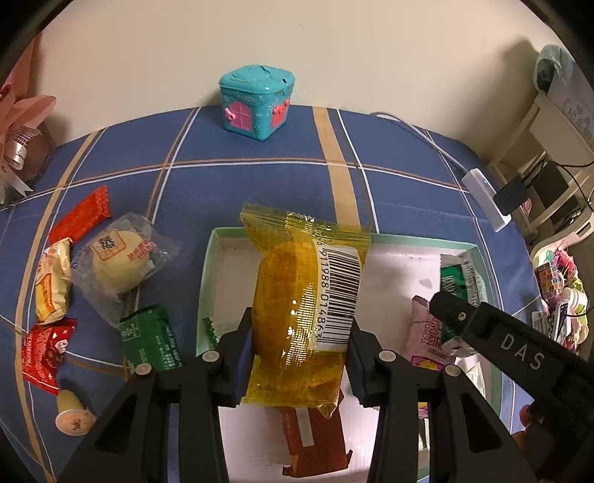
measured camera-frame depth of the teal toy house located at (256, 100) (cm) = 21.1
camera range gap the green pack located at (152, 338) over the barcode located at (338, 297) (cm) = 3.9
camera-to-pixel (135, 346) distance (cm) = 12.9
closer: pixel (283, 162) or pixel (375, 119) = pixel (283, 162)
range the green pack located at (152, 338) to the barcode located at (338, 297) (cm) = 13.6
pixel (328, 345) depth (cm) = 9.3
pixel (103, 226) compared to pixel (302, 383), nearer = pixel (302, 383)
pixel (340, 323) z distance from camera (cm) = 9.4
